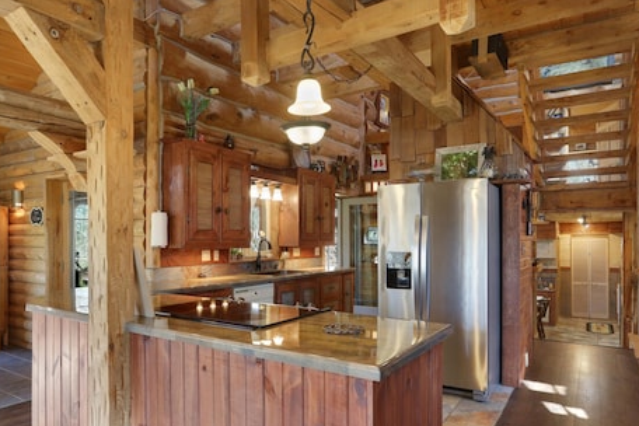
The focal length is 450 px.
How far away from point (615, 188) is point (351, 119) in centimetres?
399

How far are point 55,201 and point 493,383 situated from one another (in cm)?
528

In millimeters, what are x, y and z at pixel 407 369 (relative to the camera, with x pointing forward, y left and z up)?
(1795, -341, -619)

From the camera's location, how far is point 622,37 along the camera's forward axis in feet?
15.6

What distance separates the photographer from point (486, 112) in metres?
4.95

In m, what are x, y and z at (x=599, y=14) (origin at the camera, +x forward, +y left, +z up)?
(4.76, -2.67, 1.89)

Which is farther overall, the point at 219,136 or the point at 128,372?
the point at 219,136

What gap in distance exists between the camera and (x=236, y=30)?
5.02 meters

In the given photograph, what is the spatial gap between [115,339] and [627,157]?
7.47 m

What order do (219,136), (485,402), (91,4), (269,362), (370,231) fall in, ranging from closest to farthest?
(269,362) < (91,4) < (485,402) < (219,136) < (370,231)

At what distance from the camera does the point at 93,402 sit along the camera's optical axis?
211cm

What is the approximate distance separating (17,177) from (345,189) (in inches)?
180

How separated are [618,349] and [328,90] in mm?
4705

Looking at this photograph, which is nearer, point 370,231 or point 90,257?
point 90,257

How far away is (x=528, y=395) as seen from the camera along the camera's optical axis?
3982 mm

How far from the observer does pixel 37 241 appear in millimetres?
5481

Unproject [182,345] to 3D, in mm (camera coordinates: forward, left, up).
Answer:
(1983, 623, -602)

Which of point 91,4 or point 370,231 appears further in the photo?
point 370,231

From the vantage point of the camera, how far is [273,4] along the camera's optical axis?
355 cm

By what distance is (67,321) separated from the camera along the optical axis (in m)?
2.44

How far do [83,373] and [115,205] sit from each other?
3.38 ft

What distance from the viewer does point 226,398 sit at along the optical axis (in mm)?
1835

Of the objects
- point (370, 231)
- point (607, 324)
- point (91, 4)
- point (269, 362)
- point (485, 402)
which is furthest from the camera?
point (607, 324)
